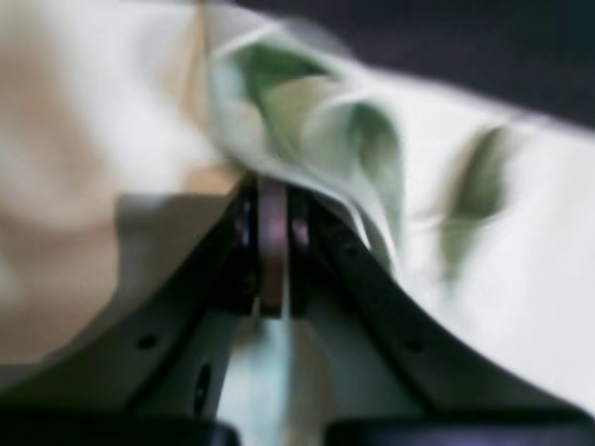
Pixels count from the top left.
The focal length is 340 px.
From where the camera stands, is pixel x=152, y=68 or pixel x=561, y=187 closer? pixel x=152, y=68
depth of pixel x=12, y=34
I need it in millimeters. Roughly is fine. 103
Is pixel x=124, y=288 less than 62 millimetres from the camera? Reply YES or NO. NO
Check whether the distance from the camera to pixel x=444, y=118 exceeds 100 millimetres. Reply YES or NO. YES
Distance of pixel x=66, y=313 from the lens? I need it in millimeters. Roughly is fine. 118
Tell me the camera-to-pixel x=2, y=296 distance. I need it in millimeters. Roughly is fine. 115
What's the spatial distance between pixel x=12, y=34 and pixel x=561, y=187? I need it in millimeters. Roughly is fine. 206
